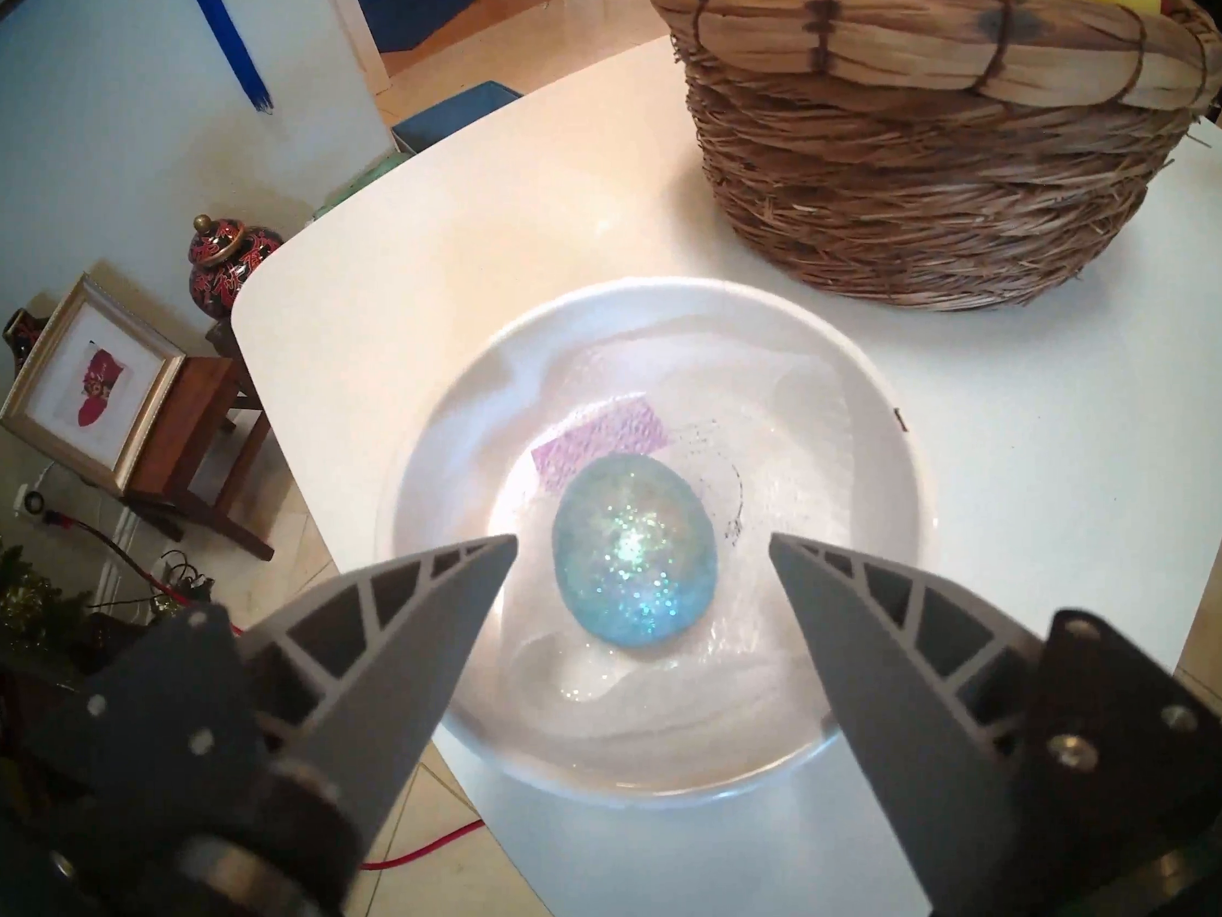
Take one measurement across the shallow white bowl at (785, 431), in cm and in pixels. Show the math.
Real size ≈ 13.4 cm
Opposite edges: (564, 296), (758, 778)
Size in the image = √((758 − 564)² + (778 − 296)²) = 520 px
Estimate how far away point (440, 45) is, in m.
2.514
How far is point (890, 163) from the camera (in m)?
0.155
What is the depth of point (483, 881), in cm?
68.6
